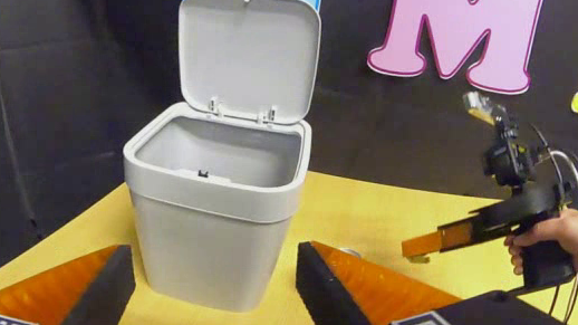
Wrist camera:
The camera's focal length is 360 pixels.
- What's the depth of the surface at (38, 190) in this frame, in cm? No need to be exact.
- Somewhere near 82 centimeters.
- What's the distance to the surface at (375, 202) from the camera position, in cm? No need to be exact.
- Around 81 centimeters.
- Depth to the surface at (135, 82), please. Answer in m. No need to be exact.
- Looks like 0.79 meters.
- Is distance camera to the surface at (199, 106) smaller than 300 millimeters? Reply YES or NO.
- NO.
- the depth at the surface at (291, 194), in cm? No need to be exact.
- 37 centimeters.
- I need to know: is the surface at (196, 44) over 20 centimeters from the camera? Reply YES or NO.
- YES.
